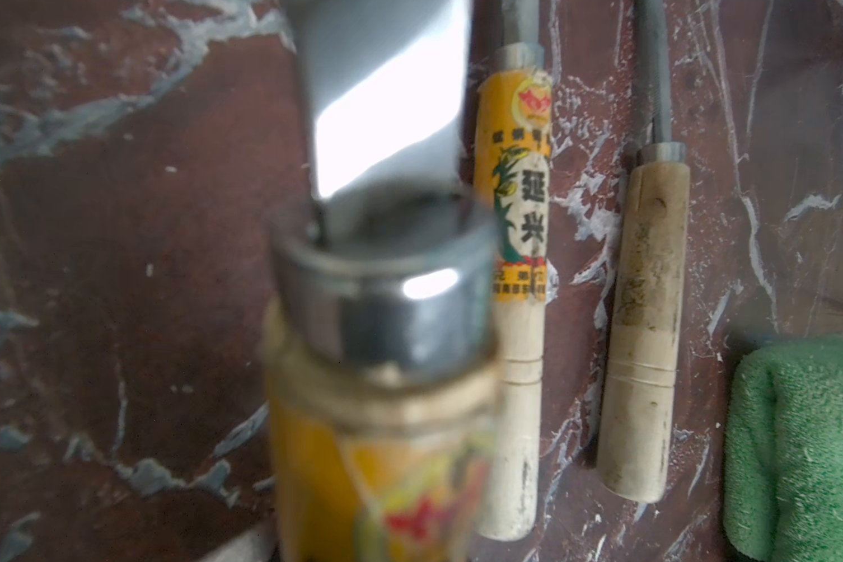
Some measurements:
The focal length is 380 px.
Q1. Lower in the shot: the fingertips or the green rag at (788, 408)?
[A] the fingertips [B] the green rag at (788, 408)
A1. [A] the fingertips

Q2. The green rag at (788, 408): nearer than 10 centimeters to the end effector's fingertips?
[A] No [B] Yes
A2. [A] No

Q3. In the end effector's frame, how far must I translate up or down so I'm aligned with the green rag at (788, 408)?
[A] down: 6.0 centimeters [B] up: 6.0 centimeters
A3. [A] down: 6.0 centimeters

